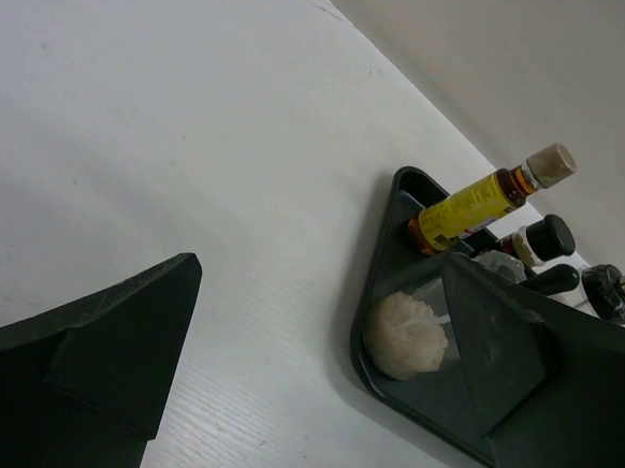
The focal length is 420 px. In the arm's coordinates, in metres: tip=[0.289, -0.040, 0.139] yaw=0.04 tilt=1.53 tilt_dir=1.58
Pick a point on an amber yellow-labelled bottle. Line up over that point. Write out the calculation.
Amber yellow-labelled bottle: at (467, 210)
Spot straight below the gripper: (180, 353)
Offset right in the image ≈ 0.192 m
Offset up in the image ≈ 0.143 m
Image right, in the arm's axes = (cos(yaw), sin(yaw)) = (cos(0.04), sin(0.04)) = (0.999, 0.040)
Image up, in the arm's axes = (-sin(yaw), cos(yaw)) = (-0.040, 0.999)
Move = offset right × image right + offset up × image up = 0.192 × (0.999, 0.040) + 0.143 × (-0.040, 0.999) = (0.186, 0.151) m
Target = tip + move = (0.289, -0.040) + (0.186, 0.151) = (0.475, 0.111) m
Distance to move = √(0.186² + 0.151²) = 0.240 m
Lined up to begin with (within 0.02 m)? 0.240 ≥ 0.02, so no
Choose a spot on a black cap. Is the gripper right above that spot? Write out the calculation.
Black cap: at (549, 236)
Spot straight below the gripper: (180, 353)
Offset right in the image ≈ 0.260 m
Offset up in the image ≈ 0.128 m
Image right, in the arm's axes = (cos(yaw), sin(yaw)) = (cos(0.04), sin(0.04)) = (0.999, 0.040)
Image up, in the arm's axes = (-sin(yaw), cos(yaw)) = (-0.040, 0.999)
Move = offset right × image right + offset up × image up = 0.260 × (0.999, 0.040) + 0.128 × (-0.040, 0.999) = (0.255, 0.138) m
Target = tip + move = (0.289, -0.040) + (0.255, 0.138) = (0.544, 0.098) m
Distance to move = √(0.255² + 0.138²) = 0.290 m
Lined up (within 0.02 m)? 0.290 ≥ 0.02, so no
